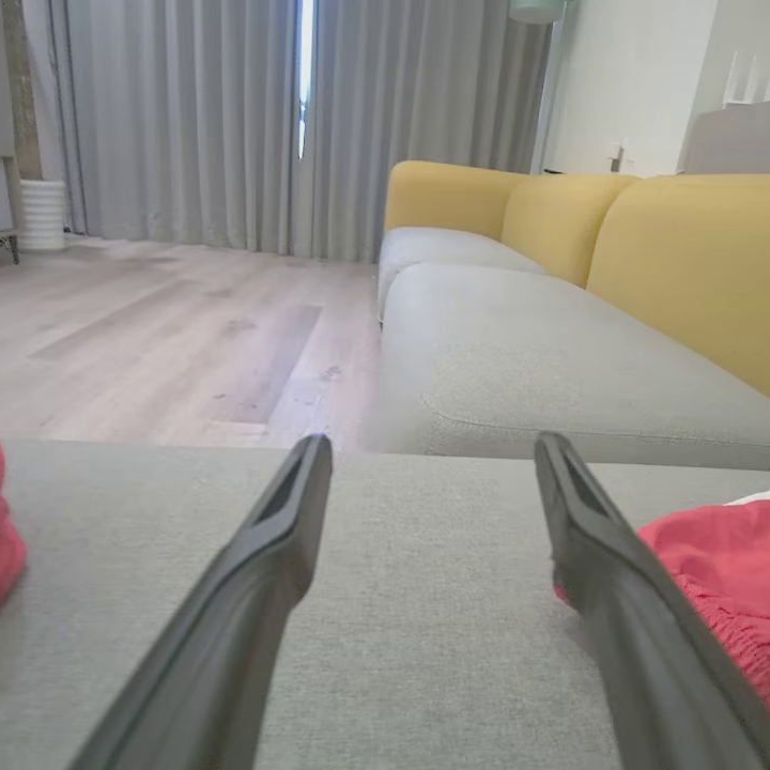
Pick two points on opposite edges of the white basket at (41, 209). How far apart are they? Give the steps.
Actual span ≈ 33.6 cm
Opposite edges: (41, 181), (41, 249)
Apparent span = 249 - 181 = 68 px
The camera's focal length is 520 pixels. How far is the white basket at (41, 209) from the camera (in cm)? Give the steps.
Distance = focal length * actual span / apparent span = 520 * 33.6 / 68 = 256.9 cm
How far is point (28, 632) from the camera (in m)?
0.219
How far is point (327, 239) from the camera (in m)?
3.499
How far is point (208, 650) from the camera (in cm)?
6.0
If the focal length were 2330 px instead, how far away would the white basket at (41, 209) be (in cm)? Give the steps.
Distance = focal length * actual span / apparent span = 2330 * 33.6 / 68 = 1151.3 cm
